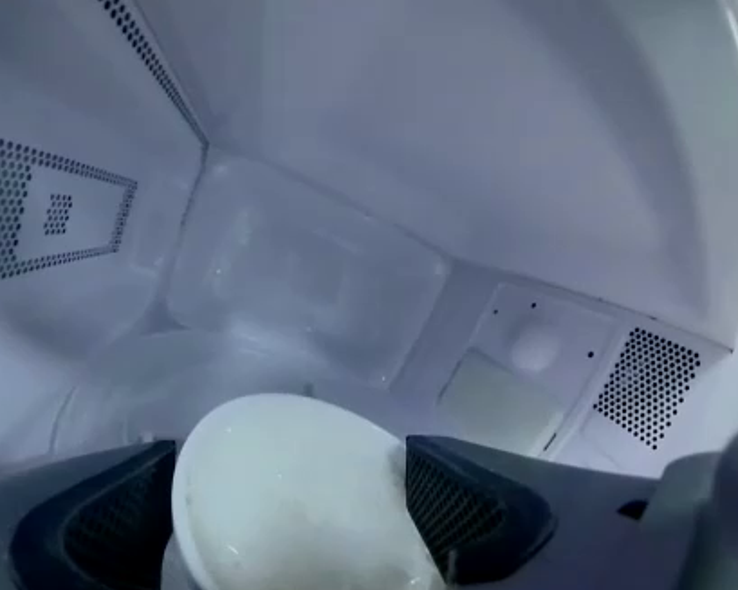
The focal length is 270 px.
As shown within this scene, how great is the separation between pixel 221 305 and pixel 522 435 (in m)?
0.265

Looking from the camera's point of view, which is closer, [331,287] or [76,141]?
[76,141]

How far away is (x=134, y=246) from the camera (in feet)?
0.446

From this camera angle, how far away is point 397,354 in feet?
1.021

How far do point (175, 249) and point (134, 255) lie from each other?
4.9cm

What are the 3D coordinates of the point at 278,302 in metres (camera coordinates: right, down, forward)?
(-0.086, 0.007, 0.251)

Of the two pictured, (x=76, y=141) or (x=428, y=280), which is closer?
(x=76, y=141)

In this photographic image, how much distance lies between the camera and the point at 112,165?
0.092 m

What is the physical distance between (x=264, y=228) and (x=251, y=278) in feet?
0.159

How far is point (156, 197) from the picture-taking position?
0.139 m

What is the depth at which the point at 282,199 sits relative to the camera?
0.760ft

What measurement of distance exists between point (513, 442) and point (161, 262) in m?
0.297

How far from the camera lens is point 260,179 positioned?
218 millimetres

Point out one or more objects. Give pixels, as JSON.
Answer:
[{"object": "white bowl", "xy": [298, 545]}]

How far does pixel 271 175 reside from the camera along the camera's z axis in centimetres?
22.1

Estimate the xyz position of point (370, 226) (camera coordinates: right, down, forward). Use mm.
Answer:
(3, -68, 270)

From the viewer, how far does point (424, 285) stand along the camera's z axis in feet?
0.994

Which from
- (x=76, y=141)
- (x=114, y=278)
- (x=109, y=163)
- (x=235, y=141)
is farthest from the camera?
(x=235, y=141)
